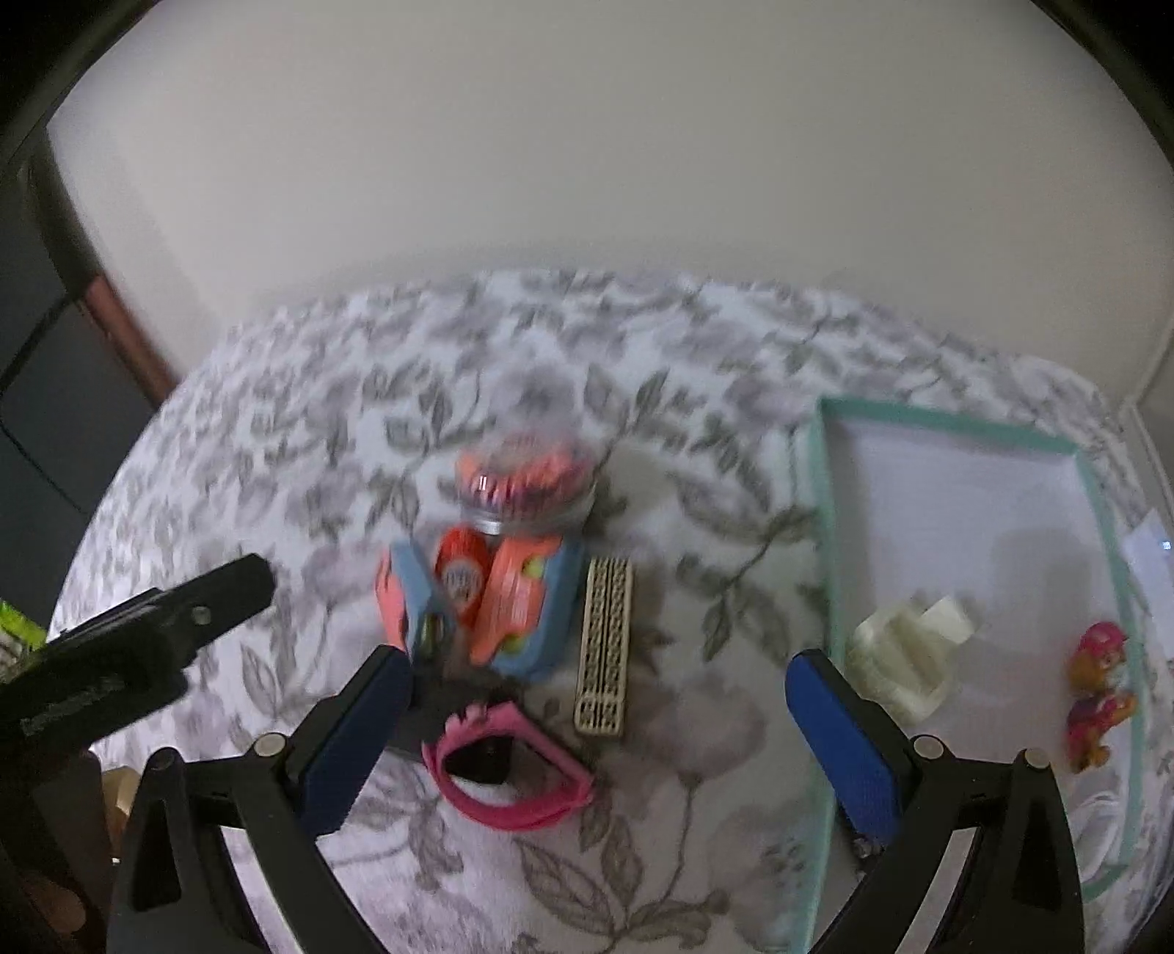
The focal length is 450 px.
Please provide the camera-relative position of the cream comb as an (x, y, z) triple in cm, using the convention x right, y down, z forward. [0.5, 5.4, 18.4]
What would the coordinates of the hot-pink watch be in the camera's reference frame (x right, y down, z forward), in cm? [-3.5, 11.3, 17.0]
